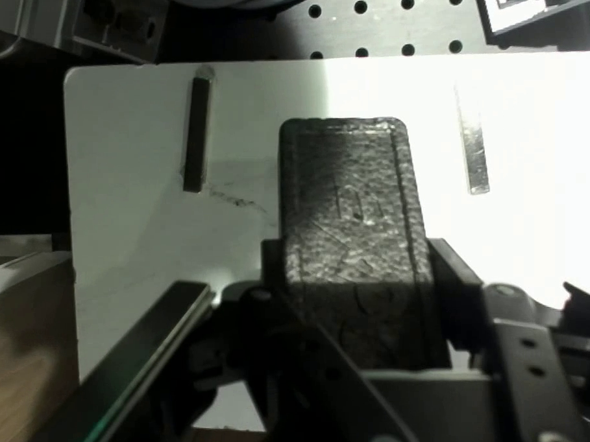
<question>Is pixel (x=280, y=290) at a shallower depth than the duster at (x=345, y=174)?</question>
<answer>Yes.</answer>
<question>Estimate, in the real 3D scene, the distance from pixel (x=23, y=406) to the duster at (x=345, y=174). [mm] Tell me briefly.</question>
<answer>Just about 540 millimeters.</answer>
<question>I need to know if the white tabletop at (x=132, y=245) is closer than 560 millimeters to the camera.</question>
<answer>Yes.</answer>
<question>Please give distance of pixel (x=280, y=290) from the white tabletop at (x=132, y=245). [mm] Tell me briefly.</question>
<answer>Around 157 millimeters.</answer>
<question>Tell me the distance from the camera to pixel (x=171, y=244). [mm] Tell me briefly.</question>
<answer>Around 257 millimeters.</answer>
